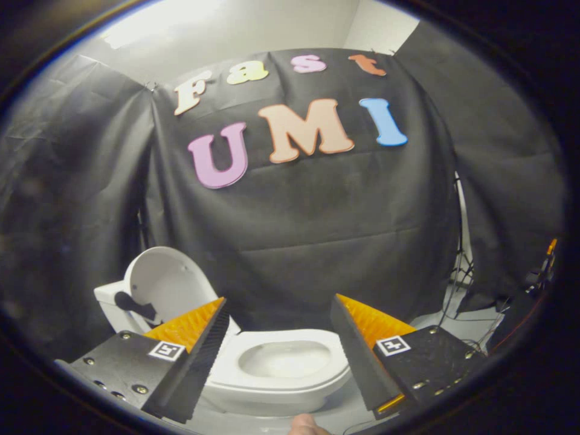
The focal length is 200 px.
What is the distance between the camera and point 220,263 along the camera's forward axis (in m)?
0.496

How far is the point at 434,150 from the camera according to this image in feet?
1.480

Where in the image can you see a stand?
(463, 266)

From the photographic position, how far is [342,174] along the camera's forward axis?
18.48 inches

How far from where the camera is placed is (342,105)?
1.557 feet

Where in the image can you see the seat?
(281, 381)

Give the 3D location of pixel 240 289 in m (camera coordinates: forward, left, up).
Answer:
(0.487, 0.131, -0.222)

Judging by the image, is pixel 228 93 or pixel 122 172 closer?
pixel 122 172

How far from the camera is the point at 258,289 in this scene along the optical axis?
479mm

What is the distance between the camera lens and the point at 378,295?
452mm

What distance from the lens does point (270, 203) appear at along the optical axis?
0.482 metres

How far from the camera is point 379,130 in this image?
46.5 cm

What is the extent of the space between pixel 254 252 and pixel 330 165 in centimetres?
31.5

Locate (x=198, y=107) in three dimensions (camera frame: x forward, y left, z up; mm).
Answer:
(508, 294, 424)

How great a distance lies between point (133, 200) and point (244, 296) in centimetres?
44.3

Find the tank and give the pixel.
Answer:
(110, 309)

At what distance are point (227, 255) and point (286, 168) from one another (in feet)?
0.984

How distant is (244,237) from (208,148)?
1.020 feet

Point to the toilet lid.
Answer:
[164, 284]
